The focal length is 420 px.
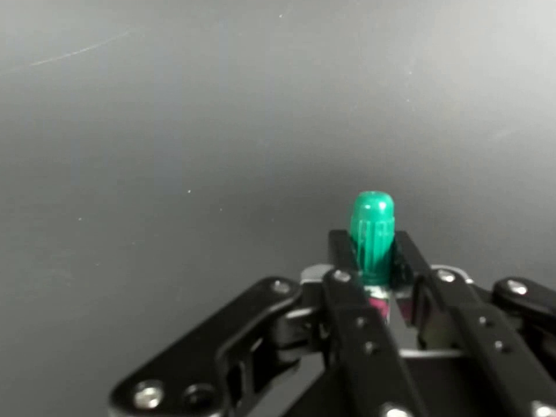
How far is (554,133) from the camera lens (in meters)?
0.227

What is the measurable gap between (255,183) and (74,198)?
0.361 feet

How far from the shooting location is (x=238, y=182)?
0.819 feet

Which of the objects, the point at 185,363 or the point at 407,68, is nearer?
the point at 185,363

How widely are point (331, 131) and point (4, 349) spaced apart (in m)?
0.256

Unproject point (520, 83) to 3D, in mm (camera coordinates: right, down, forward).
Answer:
(130, -67, 223)

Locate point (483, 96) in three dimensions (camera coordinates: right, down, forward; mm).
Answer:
(111, -61, 226)

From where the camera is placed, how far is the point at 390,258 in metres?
0.162

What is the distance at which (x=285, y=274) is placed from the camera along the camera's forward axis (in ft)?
0.848

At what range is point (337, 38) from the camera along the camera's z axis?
0.746 ft

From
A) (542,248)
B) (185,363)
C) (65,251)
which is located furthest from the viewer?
(65,251)

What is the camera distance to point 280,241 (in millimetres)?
254

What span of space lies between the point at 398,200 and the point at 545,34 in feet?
0.374

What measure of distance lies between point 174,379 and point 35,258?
22.6 centimetres

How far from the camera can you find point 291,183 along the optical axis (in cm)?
24.6

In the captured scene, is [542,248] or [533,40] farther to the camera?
[542,248]

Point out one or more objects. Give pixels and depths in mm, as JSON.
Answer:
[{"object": "green cap", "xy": [372, 232], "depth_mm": 160}]

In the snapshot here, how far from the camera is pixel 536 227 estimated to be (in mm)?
238
